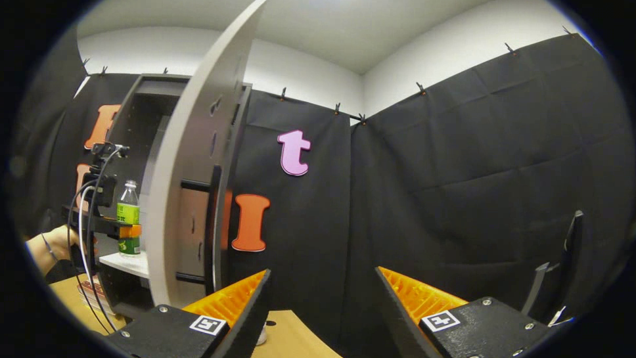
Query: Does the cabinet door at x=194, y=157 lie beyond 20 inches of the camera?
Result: no
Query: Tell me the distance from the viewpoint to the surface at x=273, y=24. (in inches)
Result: roughly 63.3 inches
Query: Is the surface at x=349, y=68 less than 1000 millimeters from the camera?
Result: no
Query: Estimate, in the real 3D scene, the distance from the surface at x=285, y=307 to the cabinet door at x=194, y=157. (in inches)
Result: roughly 45.5 inches
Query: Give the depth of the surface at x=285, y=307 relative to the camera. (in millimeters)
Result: roughly 981 millimeters
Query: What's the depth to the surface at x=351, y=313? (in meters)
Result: roughly 1.022 meters
